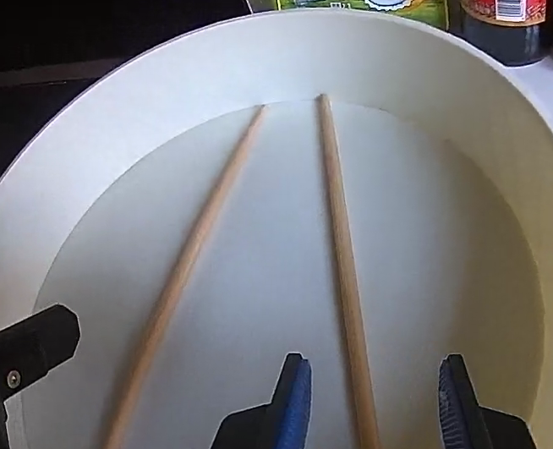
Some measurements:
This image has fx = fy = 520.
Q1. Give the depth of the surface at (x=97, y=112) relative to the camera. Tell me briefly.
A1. Looks like 27.9 centimeters.

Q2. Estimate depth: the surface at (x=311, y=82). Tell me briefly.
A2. Approximately 27.5 centimeters.

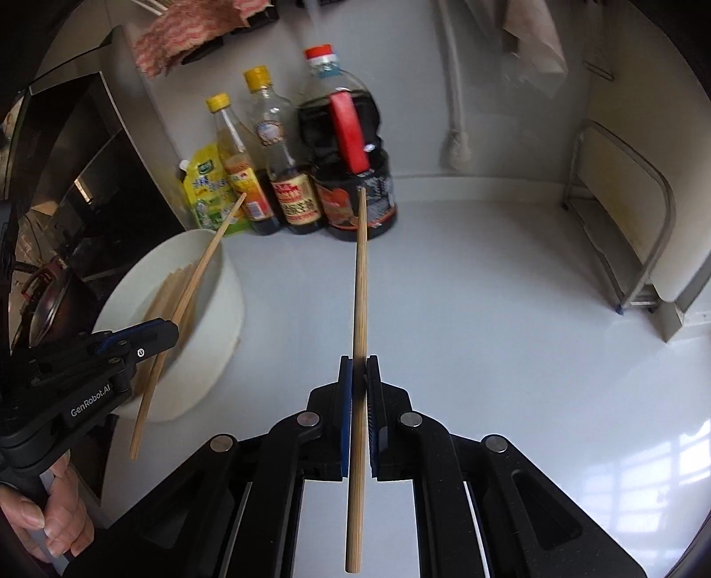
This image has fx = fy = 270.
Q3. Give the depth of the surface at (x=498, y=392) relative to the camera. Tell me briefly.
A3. Looks like 21.4 centimeters.

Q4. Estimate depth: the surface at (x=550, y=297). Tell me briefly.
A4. Approximately 25.4 centimeters.

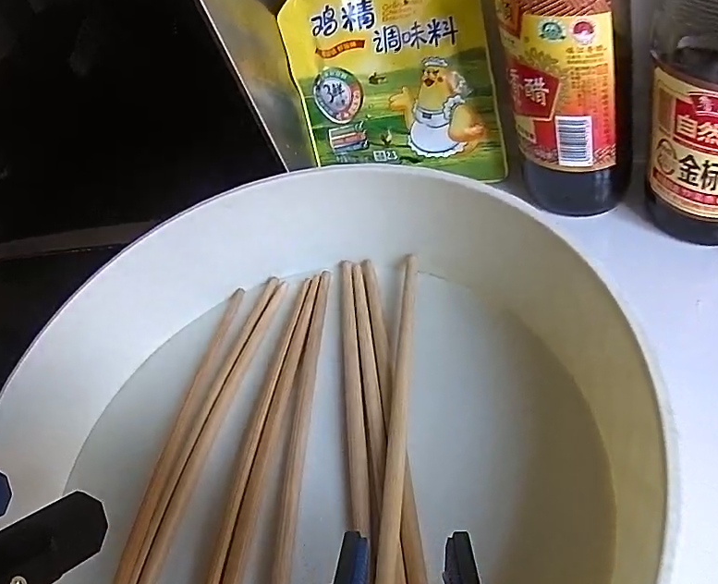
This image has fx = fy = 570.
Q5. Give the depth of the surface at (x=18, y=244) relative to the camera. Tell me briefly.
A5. Looks like 51.9 centimeters.

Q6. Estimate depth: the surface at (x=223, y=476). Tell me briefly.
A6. Approximately 23.0 centimeters.

